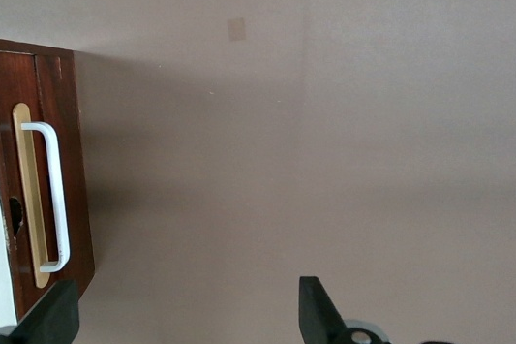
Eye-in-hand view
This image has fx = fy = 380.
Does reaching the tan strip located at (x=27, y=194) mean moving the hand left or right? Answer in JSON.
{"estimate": "left"}
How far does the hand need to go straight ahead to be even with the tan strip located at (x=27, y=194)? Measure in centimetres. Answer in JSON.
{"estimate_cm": 22.9}
